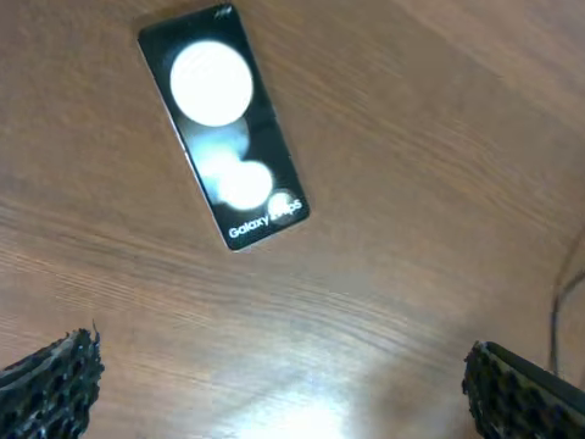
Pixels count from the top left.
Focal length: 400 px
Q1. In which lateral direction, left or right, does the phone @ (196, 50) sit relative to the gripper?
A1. left

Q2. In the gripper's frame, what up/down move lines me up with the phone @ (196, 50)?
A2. up by 5.8 centimetres

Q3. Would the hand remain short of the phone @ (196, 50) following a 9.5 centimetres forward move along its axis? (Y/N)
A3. Y

